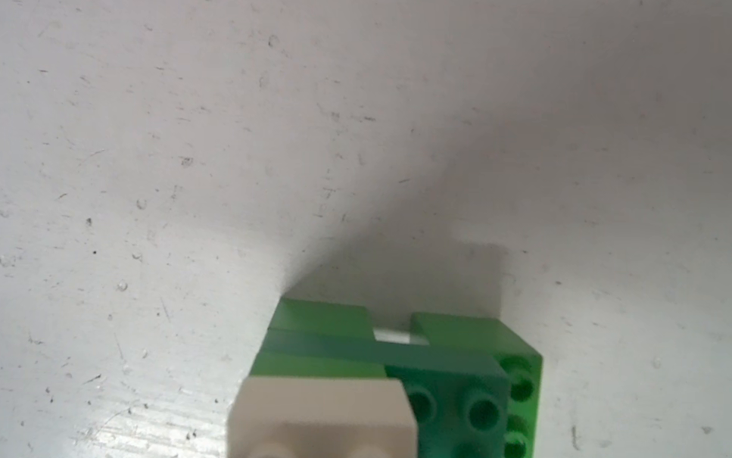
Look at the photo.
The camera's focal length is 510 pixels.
- Can you estimate how far point <69, 364> is from point <636, 309>? I need it in centimetres.
= 20.5
- Please tell me the depth of point <727, 443> as seen from the camera. I need it in centimetres.
= 20.0
- Estimate the camera's range to point <24, 231>. I need it in centimetres.
= 17.2
- does the camera sit more than 30 cm from point <69, 364>
= no
- What's the depth to point <661, 400>? I need it in centimetres.
= 19.7
